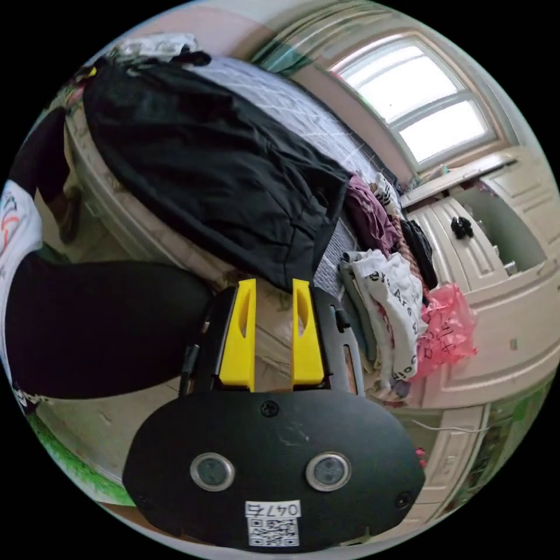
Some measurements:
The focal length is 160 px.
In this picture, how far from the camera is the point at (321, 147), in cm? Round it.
54 cm
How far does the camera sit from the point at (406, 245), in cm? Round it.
54 cm
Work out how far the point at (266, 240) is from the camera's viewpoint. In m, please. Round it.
0.23 m
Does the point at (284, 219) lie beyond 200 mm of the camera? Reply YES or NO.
YES
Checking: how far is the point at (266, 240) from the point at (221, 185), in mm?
109 mm
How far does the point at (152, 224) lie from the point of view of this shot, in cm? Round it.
16 cm
